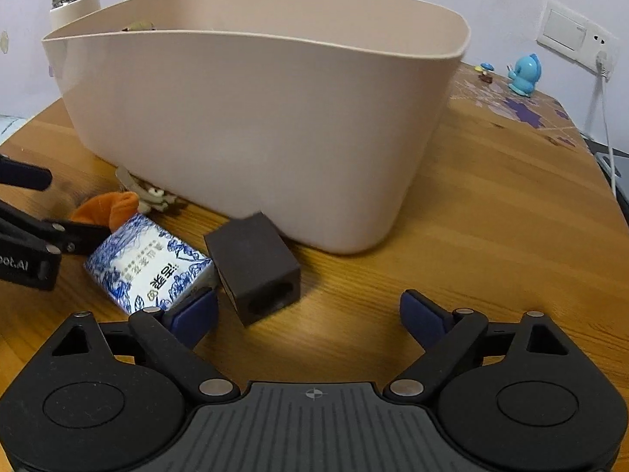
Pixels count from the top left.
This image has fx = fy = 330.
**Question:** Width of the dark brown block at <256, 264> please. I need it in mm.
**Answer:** approximately 34 millimeters

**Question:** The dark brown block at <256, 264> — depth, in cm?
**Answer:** approximately 14.0 centimeters

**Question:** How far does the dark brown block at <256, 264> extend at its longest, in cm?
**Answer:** approximately 5.0 centimeters

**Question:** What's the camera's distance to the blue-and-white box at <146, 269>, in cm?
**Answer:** approximately 14.4 centimeters

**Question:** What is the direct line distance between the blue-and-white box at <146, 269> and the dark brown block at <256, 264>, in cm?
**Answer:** approximately 5.7 centimeters

